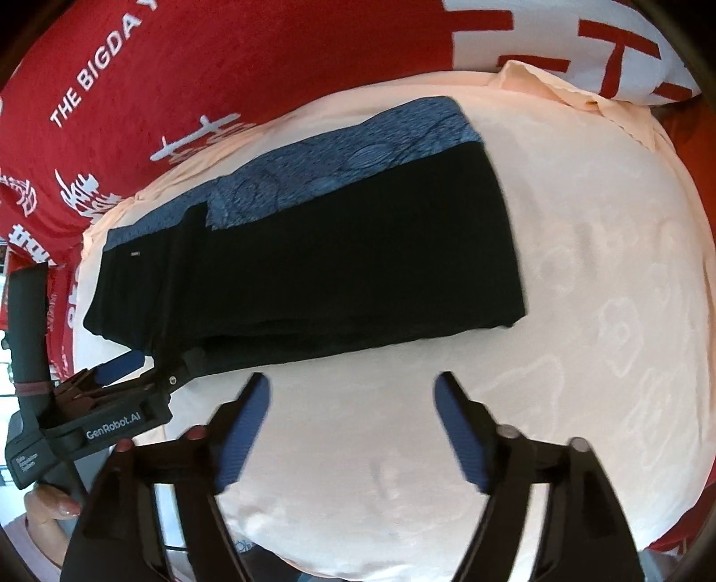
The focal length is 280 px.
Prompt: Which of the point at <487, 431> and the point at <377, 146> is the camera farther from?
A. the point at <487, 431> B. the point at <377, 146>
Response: B.

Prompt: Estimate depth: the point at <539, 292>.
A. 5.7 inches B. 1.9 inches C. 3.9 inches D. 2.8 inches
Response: A.

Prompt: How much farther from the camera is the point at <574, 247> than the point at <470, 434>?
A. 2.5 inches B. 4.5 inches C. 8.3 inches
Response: A.

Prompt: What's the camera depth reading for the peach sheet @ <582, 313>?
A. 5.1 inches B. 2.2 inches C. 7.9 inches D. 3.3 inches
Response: A.

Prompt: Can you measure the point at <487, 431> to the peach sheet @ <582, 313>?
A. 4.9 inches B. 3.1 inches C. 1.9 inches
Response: A.

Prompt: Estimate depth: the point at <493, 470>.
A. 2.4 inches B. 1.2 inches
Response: A.

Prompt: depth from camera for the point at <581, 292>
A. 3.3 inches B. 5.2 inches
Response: B.

